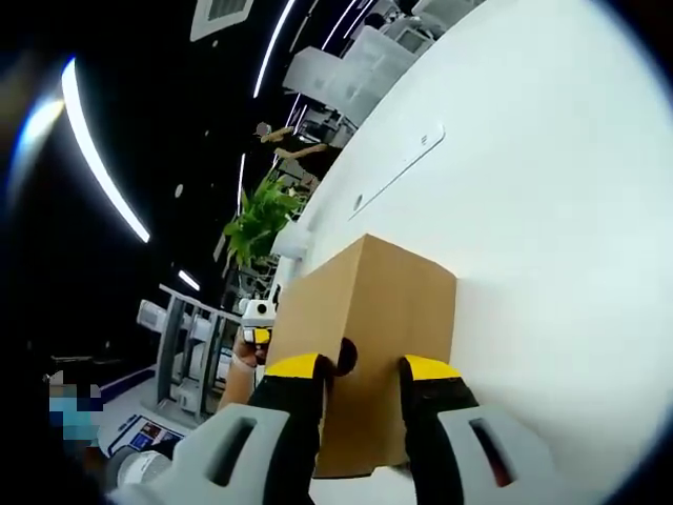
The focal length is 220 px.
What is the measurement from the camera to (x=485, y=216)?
0.525 ft

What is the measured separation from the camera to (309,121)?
15.556ft

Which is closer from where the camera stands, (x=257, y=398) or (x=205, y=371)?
(x=257, y=398)

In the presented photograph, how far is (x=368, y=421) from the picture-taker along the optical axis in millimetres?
95

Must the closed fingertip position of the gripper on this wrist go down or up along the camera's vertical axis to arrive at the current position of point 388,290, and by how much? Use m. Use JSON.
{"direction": "up", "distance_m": 0.036}

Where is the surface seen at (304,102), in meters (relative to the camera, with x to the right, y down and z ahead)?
(-1.133, -3.686, 4.253)

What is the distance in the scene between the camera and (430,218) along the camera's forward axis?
0.754ft

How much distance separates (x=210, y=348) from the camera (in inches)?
68.62

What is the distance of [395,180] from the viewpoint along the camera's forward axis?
13.47 inches

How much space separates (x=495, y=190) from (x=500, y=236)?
0.146 ft

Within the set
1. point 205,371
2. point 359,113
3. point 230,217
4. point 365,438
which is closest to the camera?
point 365,438

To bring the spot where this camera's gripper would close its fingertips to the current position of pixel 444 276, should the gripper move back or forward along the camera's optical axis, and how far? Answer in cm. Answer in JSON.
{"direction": "forward", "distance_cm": 2.6}

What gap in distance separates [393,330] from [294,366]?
0.06 m

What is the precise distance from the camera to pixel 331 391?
93mm

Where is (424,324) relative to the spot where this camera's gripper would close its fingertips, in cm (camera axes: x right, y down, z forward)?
(3.4, -1.3, 0.2)

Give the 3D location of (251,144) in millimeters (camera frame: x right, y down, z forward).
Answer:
(-2273, -2550, 4183)

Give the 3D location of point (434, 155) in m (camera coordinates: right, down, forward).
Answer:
(0.112, -0.137, 0.260)

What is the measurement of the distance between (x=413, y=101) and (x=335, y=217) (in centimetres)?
37.0

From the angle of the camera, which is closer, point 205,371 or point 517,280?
point 517,280

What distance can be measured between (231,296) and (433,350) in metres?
5.40

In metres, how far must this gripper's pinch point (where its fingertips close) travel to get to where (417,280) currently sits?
0.05

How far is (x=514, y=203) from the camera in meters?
0.13

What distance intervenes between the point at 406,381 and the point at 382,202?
0.31 metres

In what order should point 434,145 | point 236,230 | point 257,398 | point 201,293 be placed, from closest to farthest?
point 257,398
point 434,145
point 236,230
point 201,293

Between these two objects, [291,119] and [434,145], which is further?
[291,119]

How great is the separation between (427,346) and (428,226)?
0.14m

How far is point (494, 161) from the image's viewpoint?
16.2 centimetres
